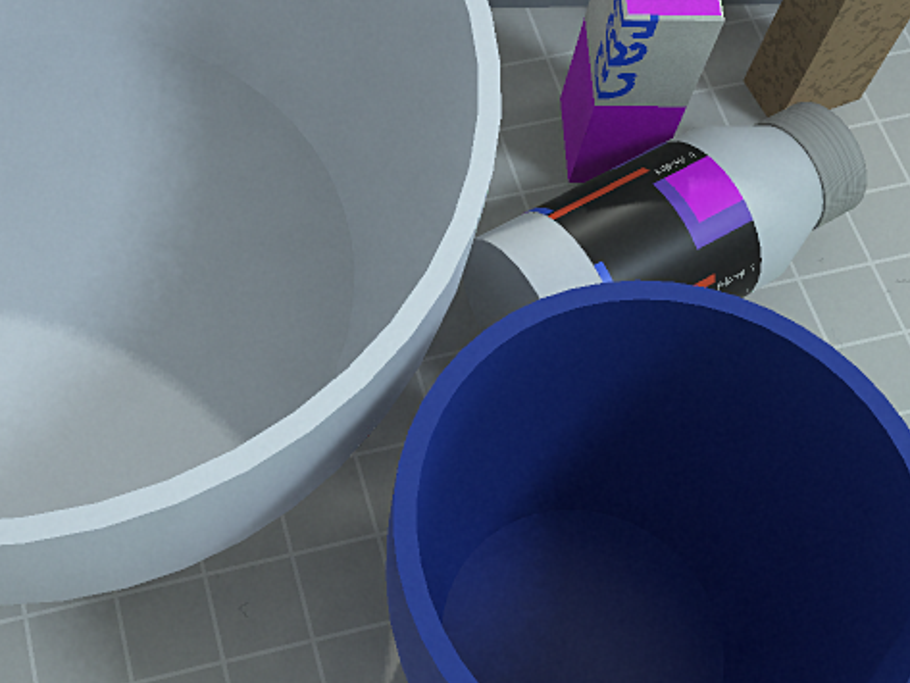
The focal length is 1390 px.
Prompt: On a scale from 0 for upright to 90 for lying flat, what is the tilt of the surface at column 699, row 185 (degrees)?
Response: 89

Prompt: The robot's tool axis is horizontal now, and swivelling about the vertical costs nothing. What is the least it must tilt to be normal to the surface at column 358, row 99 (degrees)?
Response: 24

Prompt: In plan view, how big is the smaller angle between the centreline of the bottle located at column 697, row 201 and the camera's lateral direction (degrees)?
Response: 33

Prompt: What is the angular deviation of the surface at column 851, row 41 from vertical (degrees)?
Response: 0

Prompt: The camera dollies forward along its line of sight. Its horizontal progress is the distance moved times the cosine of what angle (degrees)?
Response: 63

